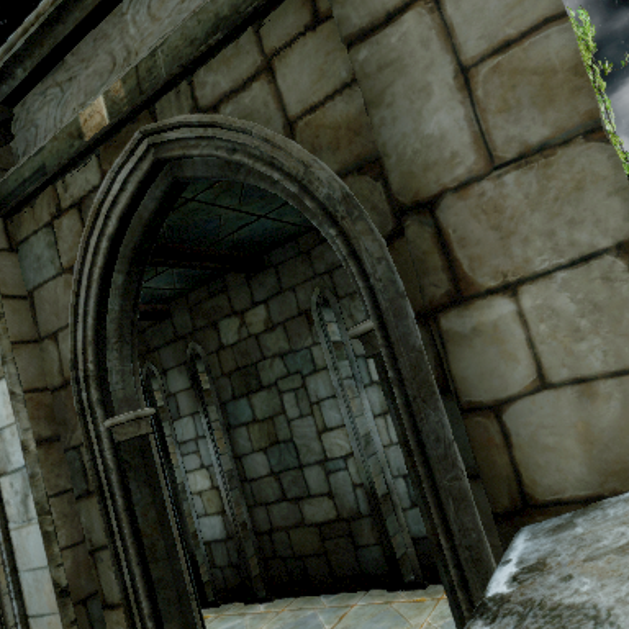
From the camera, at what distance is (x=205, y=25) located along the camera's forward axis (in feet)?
9.01

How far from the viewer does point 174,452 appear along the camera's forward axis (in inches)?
310

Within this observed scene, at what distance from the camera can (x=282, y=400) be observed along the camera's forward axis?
21.9 ft

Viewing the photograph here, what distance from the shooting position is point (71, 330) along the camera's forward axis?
3.35 meters

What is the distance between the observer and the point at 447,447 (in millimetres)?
2065

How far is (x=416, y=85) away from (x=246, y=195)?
3.24 metres

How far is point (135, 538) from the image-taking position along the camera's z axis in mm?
3175

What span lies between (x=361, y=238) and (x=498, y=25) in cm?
94

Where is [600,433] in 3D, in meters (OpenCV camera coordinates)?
(0.86, 0.36, 1.52)

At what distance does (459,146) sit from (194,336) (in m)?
6.18

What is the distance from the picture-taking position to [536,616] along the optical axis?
103cm

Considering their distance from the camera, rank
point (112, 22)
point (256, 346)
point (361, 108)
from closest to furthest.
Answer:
point (361, 108)
point (112, 22)
point (256, 346)

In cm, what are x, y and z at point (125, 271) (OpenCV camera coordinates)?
(-115, -26, 332)

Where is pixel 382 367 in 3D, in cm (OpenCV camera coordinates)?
(31, 24, 235)

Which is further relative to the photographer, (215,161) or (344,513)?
(344,513)

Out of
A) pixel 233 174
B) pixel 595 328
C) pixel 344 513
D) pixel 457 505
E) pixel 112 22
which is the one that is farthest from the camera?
pixel 344 513

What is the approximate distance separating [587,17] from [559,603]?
5.37 m

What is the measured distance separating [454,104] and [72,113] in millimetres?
2935

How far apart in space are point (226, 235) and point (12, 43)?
245cm

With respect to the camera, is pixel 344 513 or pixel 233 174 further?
pixel 344 513

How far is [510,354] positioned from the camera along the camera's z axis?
5.44 ft

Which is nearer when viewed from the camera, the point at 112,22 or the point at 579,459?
the point at 579,459

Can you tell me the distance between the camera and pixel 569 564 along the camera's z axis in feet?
3.92
